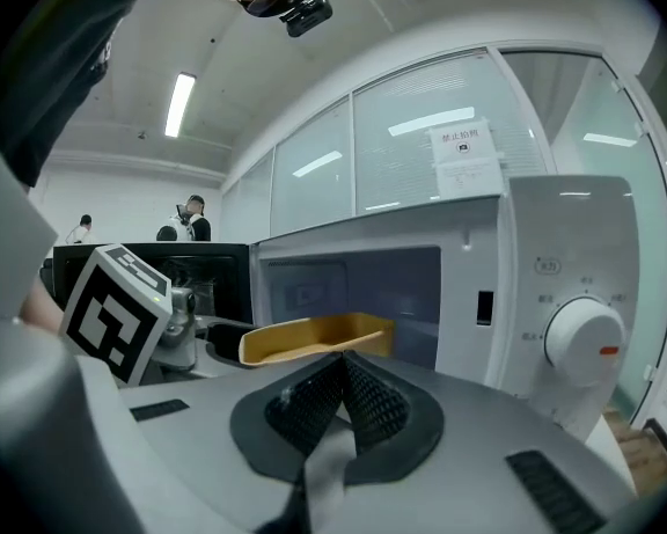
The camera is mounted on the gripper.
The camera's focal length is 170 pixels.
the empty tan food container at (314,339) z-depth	0.240 m
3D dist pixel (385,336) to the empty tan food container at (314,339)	0.111 m
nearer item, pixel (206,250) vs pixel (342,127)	pixel (206,250)
